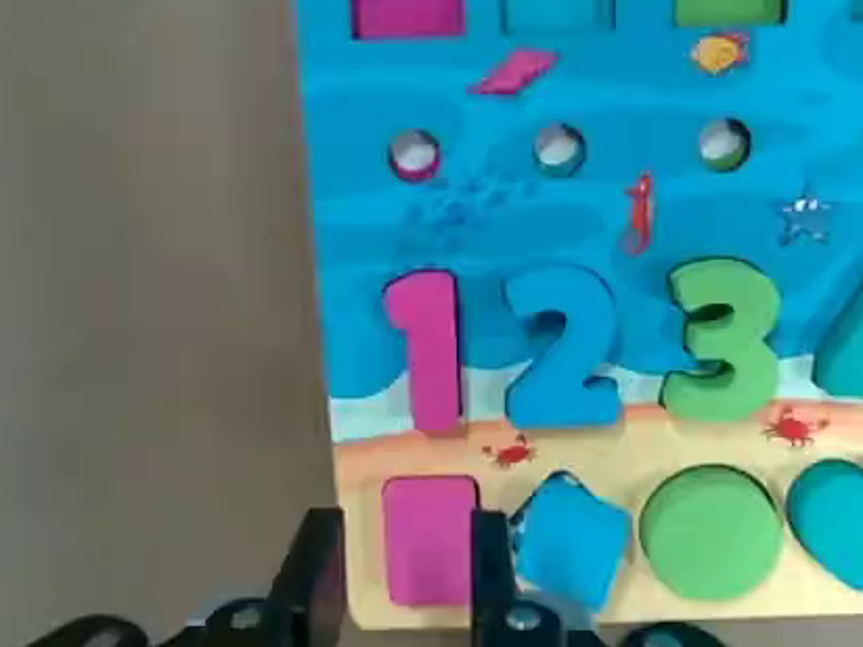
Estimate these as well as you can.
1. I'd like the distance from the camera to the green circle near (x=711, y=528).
207 mm.
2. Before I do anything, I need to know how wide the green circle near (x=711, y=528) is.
34 mm.
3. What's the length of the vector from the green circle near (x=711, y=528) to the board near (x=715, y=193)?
85 mm.
